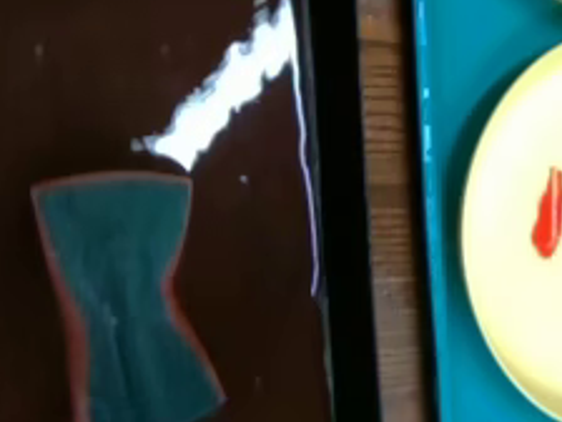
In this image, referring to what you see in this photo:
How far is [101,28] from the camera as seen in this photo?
31.5 centimetres

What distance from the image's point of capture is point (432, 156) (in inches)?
13.37

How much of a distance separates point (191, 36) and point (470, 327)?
0.17 meters

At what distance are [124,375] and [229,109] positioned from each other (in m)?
0.11

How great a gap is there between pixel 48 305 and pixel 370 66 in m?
0.16

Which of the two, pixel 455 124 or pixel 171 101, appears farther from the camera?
pixel 455 124

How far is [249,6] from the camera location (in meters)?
0.33

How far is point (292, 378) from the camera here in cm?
33.2

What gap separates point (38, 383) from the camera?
30.9cm

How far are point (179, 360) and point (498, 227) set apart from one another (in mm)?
149

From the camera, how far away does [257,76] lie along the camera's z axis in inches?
12.95

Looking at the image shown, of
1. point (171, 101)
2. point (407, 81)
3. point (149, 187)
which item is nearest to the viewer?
point (149, 187)

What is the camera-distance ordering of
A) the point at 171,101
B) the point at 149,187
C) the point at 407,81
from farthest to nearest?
the point at 407,81
the point at 171,101
the point at 149,187

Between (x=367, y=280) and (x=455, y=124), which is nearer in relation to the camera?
(x=367, y=280)

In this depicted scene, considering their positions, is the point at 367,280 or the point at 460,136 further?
the point at 460,136

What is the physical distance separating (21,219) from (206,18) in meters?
0.10

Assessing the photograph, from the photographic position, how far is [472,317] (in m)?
0.35

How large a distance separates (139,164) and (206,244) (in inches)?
1.57

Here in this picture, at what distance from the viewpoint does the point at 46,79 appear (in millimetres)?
310

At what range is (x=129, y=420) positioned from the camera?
0.29m

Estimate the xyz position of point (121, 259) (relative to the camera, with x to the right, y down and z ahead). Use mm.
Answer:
(-54, 17, 294)

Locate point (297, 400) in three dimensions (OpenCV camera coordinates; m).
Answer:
(0.007, 0.077, 0.332)

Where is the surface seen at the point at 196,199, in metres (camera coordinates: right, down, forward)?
(-0.031, -0.004, 0.323)
